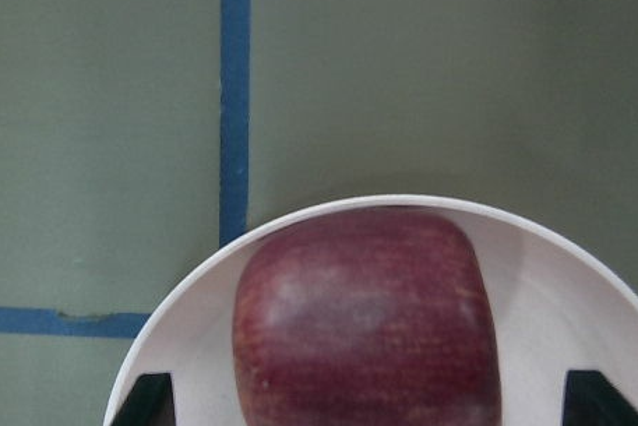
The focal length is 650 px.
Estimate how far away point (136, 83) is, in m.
0.218
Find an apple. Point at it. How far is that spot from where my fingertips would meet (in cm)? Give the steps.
Where the fingertips would meet: pixel (366, 392), depth ≈ 15.9 cm
Apple: pixel (362, 337), depth ≈ 14.9 cm
Forward = object depth - fingertip depth = 14.9 - 15.9 = -1.0 cm
Right of the fingertips ≈ -0.2 cm
Down from the fingertips ≈ -1.5 cm
Straight-line distance = √(forward² + right² + down²) = √((-1.0)² + (-0.2)² + (-1.5)²) = 1.8 cm
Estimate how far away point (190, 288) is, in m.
0.203
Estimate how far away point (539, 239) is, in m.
0.197
